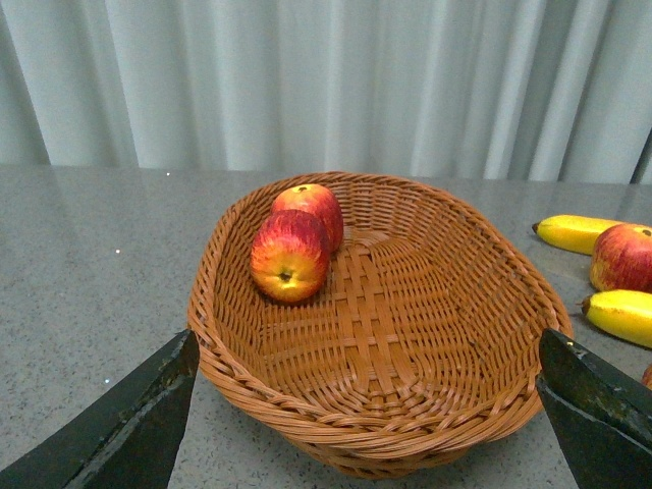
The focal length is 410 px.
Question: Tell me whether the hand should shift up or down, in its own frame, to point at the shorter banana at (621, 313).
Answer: down

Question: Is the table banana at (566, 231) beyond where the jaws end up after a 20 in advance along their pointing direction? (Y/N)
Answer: N

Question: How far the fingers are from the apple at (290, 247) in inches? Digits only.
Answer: 8

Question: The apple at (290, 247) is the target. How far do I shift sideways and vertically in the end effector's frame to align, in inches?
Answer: 1 to the left / 3 down

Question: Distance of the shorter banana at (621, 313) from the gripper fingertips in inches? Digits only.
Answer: 12

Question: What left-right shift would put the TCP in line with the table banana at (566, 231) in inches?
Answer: 10 to the right

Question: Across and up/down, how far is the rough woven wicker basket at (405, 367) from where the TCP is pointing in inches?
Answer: 2 to the right / 6 down

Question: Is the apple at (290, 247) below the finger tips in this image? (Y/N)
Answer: N

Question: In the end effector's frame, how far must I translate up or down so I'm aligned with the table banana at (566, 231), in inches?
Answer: 5 down

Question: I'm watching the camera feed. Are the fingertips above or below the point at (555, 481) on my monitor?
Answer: above

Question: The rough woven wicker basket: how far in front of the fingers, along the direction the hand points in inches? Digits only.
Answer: 5

